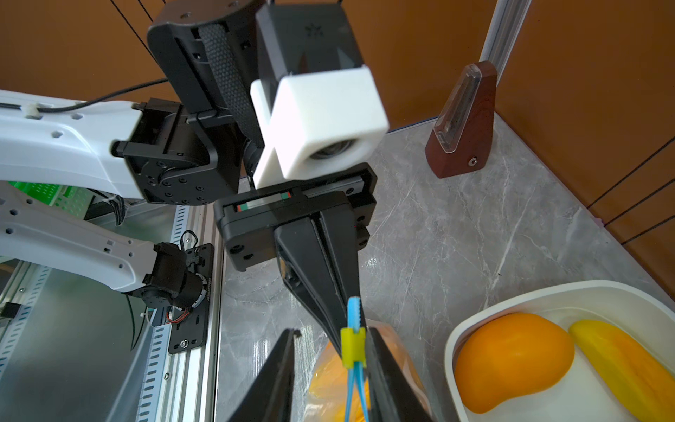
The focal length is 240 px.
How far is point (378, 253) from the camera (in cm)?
46.5
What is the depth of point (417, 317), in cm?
39.7
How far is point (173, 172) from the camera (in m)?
0.191
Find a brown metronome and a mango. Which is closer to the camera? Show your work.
Brown metronome: at (458, 148), depth: about 46.7 cm
Mango: at (516, 356), depth: about 30.1 cm
Comparison: 30.1 < 46.7
Closer: mango
